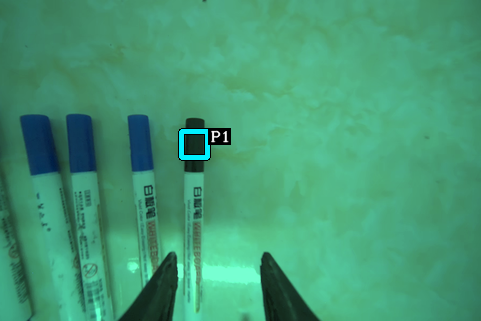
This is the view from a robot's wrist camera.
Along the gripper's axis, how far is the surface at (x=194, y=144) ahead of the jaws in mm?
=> 52
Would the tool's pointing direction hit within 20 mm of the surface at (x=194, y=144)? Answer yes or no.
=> No
